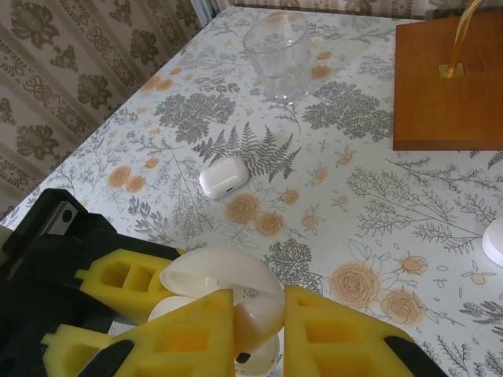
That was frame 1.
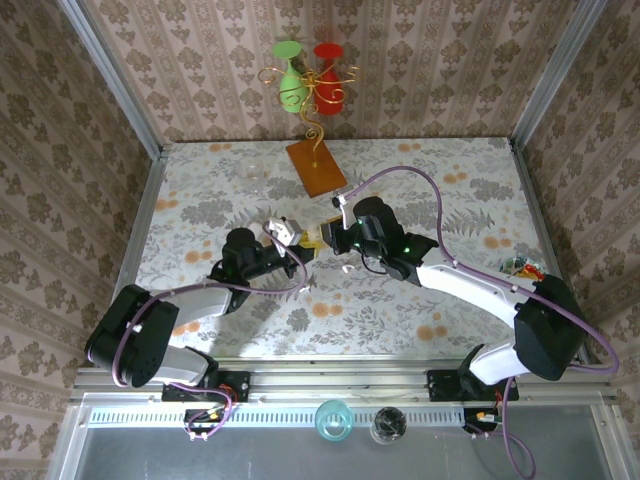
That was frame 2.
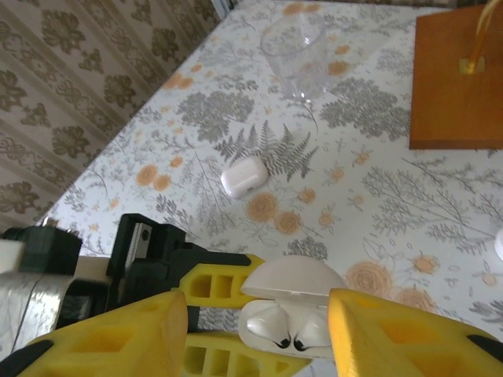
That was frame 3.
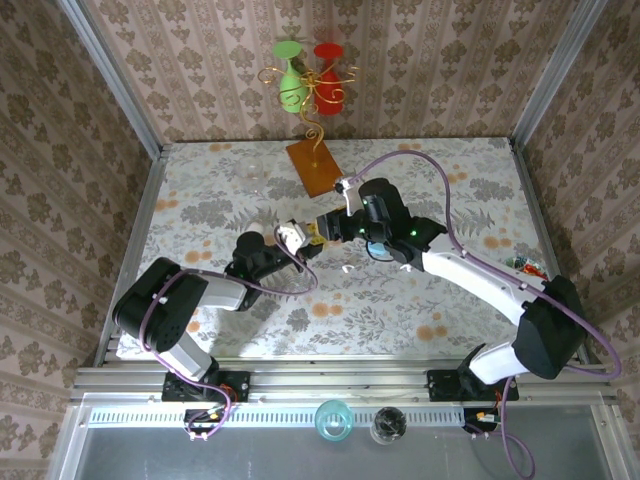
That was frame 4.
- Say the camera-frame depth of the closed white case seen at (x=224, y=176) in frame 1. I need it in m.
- 0.366 m, roughly.
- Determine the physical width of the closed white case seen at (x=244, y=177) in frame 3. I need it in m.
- Approximately 0.060 m.
